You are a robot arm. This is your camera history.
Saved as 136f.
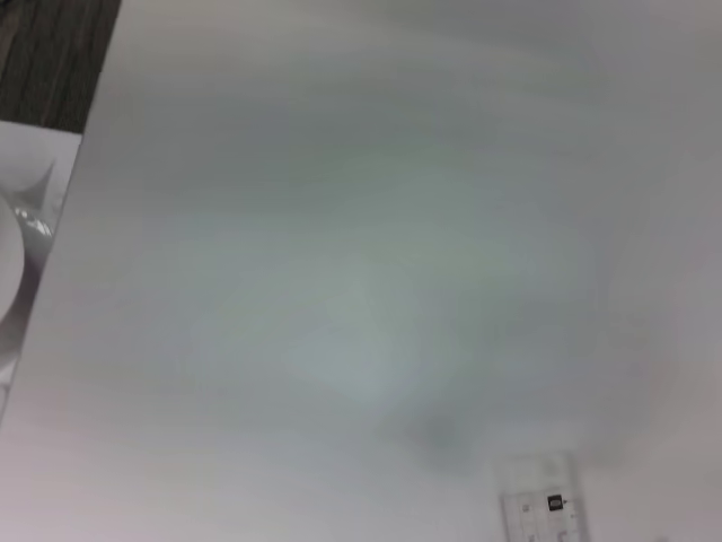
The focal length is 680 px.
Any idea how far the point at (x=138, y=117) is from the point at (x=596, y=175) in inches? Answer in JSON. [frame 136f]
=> {"value_in": 7.3}
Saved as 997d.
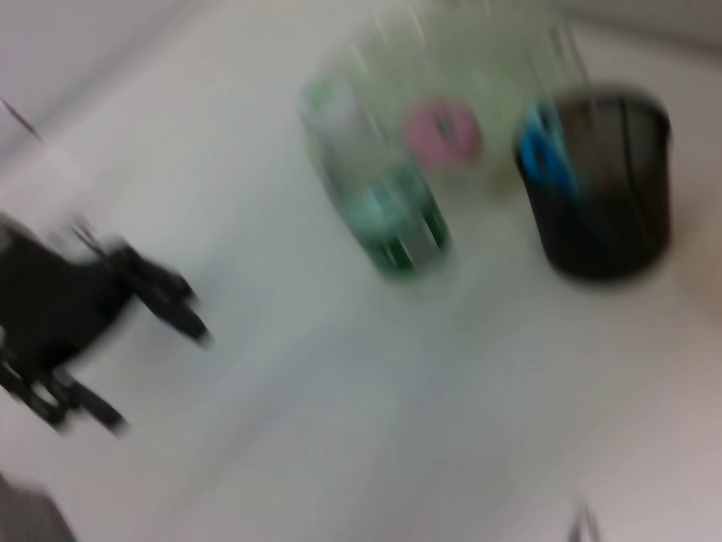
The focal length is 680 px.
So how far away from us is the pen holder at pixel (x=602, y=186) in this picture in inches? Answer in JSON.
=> {"value_in": 14.5}
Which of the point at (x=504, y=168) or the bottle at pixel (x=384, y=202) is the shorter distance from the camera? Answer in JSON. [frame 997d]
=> {"value": "bottle at pixel (x=384, y=202)"}
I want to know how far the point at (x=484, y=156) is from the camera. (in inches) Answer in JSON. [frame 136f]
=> {"value_in": 10.9}
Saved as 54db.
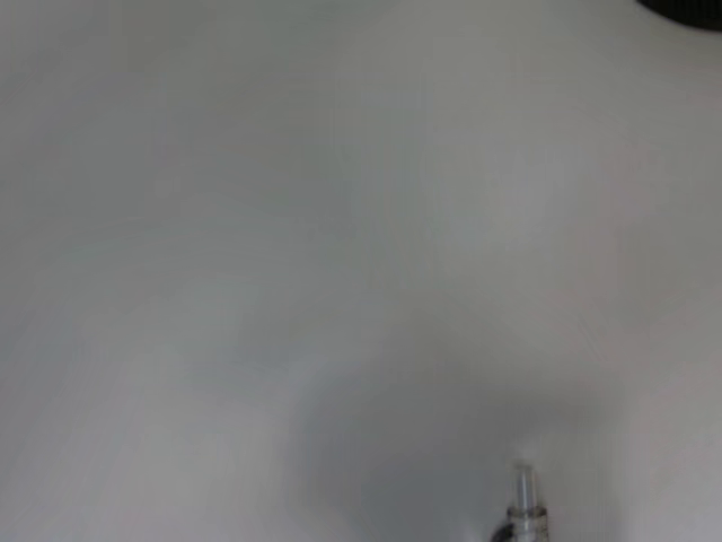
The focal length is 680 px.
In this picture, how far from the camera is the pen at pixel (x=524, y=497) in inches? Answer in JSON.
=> {"value_in": 7.6}
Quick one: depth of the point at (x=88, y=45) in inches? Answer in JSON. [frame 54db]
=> {"value_in": 8.5}
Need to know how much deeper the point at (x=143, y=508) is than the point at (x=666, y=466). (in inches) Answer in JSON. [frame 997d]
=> {"value_in": 4.1}
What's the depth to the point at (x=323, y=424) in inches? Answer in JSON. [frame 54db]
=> {"value_in": 7.8}
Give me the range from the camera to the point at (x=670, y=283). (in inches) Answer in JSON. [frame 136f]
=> {"value_in": 10.6}
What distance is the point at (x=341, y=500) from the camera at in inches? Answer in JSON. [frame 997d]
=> {"value_in": 16.7}
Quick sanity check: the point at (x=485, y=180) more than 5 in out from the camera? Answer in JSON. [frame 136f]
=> {"value": true}
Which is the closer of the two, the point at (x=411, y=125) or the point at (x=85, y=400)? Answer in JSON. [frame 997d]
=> {"value": "point at (x=85, y=400)"}
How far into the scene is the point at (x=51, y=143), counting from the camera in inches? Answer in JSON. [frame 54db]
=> {"value_in": 8.3}
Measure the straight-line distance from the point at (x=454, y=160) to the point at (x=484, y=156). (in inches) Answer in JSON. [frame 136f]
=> {"value_in": 0.5}
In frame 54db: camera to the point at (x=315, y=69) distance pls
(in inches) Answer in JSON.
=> {"value_in": 8.4}
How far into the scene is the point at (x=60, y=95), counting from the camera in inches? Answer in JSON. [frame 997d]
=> {"value_in": 32.5}
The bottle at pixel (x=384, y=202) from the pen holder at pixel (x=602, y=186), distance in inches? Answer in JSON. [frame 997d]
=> {"value_in": 4.9}
